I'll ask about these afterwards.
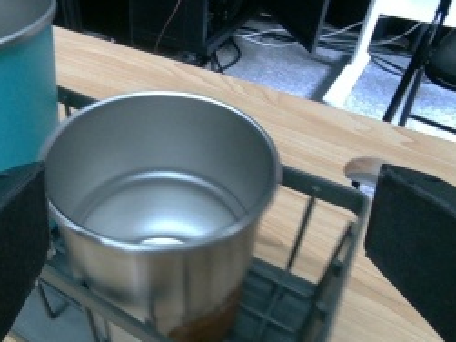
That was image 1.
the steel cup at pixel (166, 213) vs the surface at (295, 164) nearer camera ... The steel cup at pixel (166, 213)
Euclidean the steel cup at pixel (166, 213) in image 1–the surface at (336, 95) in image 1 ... 148.2 centimetres
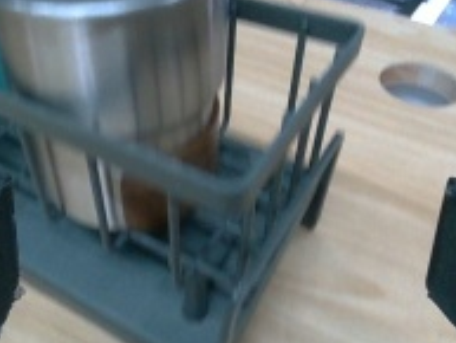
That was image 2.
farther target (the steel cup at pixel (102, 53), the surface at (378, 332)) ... The surface at (378, 332)
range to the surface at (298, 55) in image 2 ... 18.5 centimetres
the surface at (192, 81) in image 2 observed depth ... 14.3 centimetres
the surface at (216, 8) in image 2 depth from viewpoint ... 13.7 centimetres
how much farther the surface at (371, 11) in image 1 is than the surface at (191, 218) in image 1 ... 142.3 centimetres
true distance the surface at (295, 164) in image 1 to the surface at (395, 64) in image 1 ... 169.8 centimetres
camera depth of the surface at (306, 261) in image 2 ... 22.9 centimetres
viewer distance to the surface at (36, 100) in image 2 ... 14.2 centimetres
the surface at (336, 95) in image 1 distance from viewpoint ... 157.5 centimetres
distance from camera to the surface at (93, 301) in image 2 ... 19.1 centimetres
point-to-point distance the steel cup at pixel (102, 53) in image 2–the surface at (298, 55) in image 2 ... 8.2 centimetres
